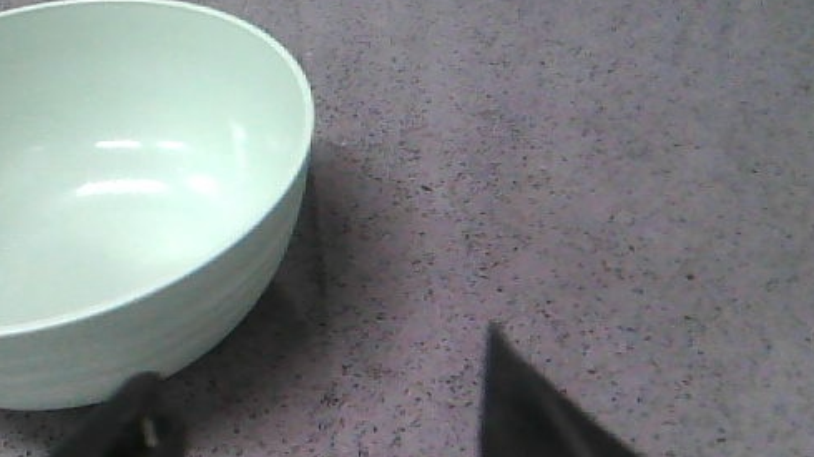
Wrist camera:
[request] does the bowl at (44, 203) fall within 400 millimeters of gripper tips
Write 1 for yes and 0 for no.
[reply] 1
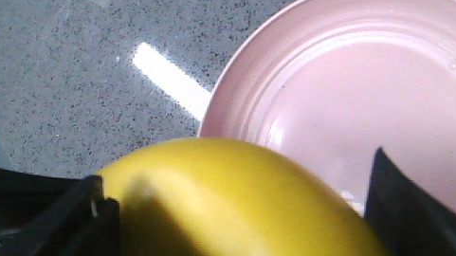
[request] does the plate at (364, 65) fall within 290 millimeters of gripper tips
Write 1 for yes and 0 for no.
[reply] 1
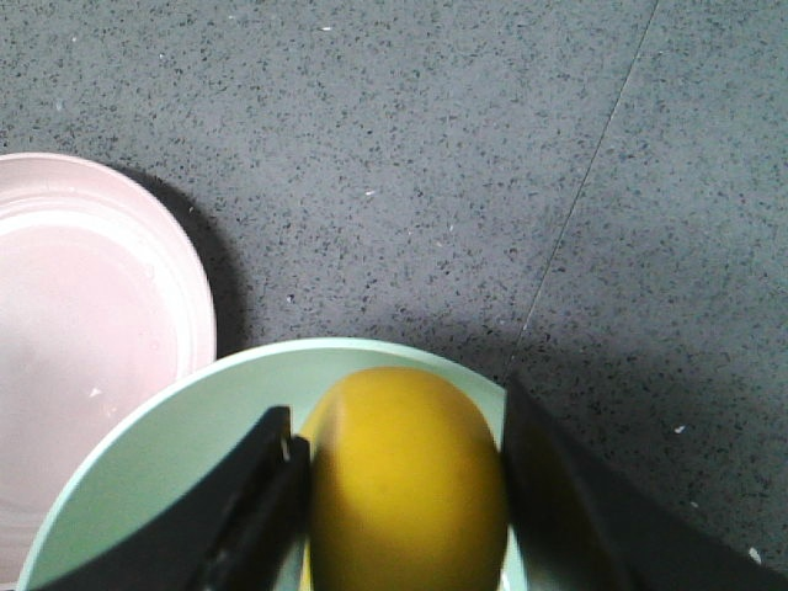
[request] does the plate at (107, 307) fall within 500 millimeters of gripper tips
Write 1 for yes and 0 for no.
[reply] 1
